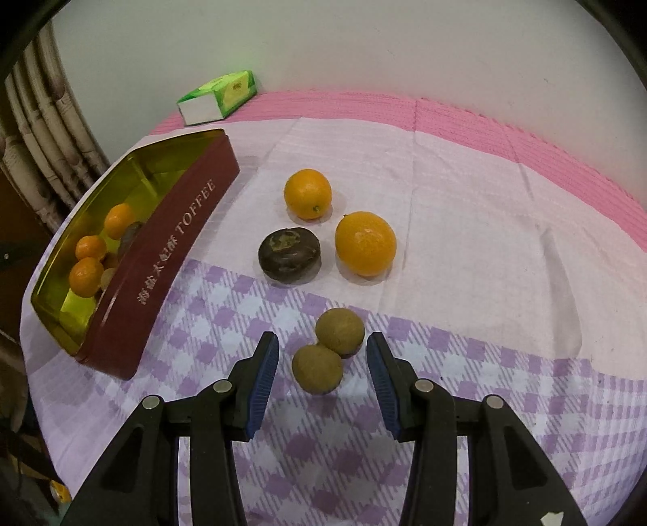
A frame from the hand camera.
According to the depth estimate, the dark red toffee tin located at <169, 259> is 160 millimetres from the camera.
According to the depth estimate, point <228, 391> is 73 millimetres from the camera.
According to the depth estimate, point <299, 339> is 136 millimetres from the camera.
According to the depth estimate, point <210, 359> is 133 millimetres from the camera.
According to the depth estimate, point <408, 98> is 313 millimetres from the camera.
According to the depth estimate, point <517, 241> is 157 millimetres from the camera.
